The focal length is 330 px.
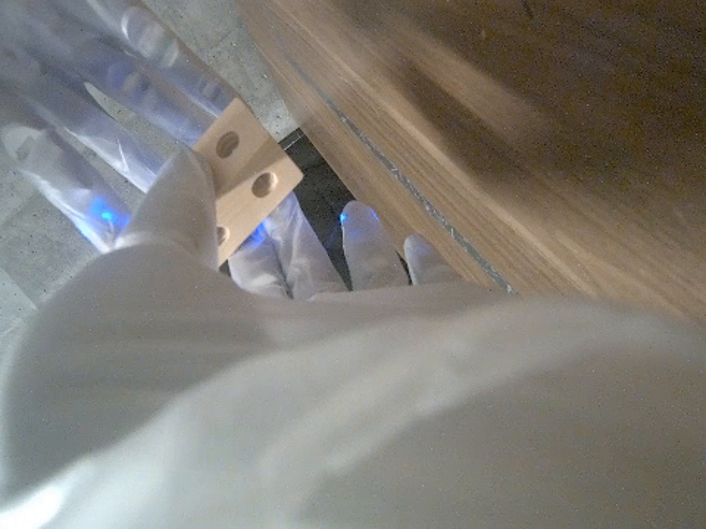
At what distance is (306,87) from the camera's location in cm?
45.9

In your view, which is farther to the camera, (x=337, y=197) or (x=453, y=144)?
(x=337, y=197)

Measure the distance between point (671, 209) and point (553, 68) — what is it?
0.058 m

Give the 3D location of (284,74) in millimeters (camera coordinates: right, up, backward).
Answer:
(-115, 284, -534)

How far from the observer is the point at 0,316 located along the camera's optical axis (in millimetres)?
750

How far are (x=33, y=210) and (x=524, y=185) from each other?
887 mm

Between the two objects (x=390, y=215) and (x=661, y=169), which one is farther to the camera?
(x=390, y=215)

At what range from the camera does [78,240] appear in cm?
72.7

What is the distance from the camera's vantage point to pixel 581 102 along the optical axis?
0.407 feet

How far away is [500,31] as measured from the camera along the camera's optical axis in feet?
0.443

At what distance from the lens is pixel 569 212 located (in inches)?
6.34

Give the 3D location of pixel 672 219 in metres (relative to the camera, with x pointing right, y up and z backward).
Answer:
(0.105, 0.013, -0.122)

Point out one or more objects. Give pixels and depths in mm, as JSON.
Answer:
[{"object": "block", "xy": [241, 174], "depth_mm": 121}]

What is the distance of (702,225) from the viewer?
0.378ft

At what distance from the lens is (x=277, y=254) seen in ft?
0.500

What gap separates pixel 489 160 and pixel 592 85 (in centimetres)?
7.3

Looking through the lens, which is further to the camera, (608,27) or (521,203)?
(521,203)
